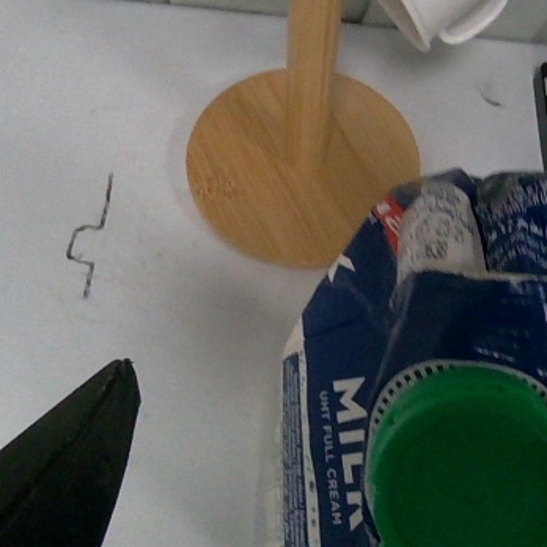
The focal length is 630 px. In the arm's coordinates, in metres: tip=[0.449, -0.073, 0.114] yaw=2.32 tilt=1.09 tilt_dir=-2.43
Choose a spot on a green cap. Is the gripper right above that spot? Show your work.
Green cap: pixel (473, 472)
Spot straight below the gripper: (380, 366)
Gap right in the picture ≈ 0.011 m
Gap up in the picture ≈ -0.018 m
Picture right, in the arm's axes = (cos(yaw), sin(yaw)) = (cos(2.32), sin(2.32)) = (-0.681, 0.732)
Picture up, in the arm's axes = (-sin(yaw), cos(yaw)) = (-0.732, -0.681)
Move = gap right × picture right + gap up × picture up = 0.011 × (-0.681, 0.732) + (-0.018) × (-0.732, -0.681) = (0.006, 0.020) m
Target = tip + move = (0.449, -0.073) + (0.006, 0.020) = (0.455, -0.053) m
Distance to move = √(0.006² + 0.020²) = 0.021 m
Lined up (within 0.02 m)? 0.021 ≥ 0.02, so no
